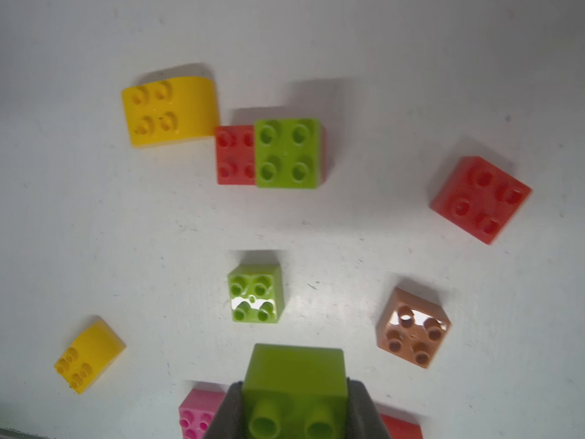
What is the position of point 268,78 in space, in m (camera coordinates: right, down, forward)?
(-0.015, -0.078, 0.173)

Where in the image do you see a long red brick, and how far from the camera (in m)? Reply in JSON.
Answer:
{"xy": [231, 155], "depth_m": 0.166}

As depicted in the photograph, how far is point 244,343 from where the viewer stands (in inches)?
8.27

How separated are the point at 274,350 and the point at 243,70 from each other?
0.491ft

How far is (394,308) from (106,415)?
268mm

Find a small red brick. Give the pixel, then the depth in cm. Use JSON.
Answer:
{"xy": [483, 200], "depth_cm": 15.3}

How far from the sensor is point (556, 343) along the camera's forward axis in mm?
177

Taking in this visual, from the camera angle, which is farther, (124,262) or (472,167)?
(124,262)

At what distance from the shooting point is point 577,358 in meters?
0.177

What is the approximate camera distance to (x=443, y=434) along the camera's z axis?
0.198 metres

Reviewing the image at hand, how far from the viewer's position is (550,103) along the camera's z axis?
0.156 metres

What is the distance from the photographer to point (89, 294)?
0.224 m

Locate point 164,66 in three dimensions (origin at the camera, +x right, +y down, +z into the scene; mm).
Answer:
(-82, -91, 181)

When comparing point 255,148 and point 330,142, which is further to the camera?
point 330,142

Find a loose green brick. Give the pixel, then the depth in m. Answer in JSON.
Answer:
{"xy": [255, 292], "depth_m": 0.177}

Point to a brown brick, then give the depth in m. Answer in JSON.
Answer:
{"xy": [414, 326], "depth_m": 0.167}

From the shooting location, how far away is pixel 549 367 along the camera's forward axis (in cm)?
18.0

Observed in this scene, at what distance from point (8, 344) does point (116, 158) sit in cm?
21.3

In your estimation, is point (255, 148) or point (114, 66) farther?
point (114, 66)

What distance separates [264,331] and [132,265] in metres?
0.111

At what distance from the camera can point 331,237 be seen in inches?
7.31

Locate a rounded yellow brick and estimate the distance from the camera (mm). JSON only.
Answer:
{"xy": [167, 109], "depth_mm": 167}

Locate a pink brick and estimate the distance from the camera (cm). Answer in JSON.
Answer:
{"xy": [197, 415], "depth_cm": 20.7}
